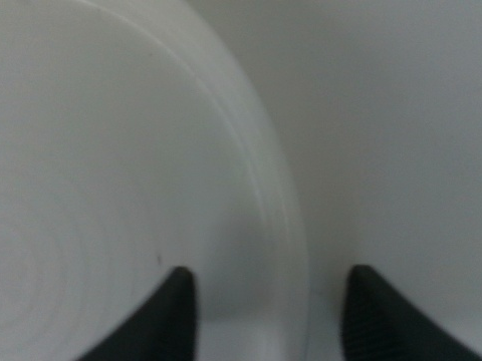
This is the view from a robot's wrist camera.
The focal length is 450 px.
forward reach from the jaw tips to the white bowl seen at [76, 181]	2 centimeters
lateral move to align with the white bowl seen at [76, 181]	5 centimeters to the left
